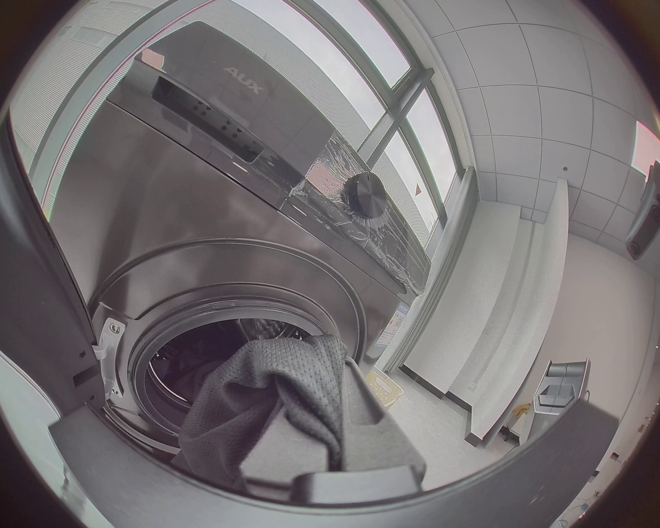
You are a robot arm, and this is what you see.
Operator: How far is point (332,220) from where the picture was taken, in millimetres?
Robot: Approximately 199 millimetres
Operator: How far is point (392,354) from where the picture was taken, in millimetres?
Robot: Approximately 1695 millimetres
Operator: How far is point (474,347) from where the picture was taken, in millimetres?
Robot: Approximately 1697 millimetres
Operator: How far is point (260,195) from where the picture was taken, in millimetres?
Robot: Approximately 152 millimetres
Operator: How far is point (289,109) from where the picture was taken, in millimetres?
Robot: Approximately 137 millimetres
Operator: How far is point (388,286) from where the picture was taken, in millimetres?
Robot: Approximately 308 millimetres
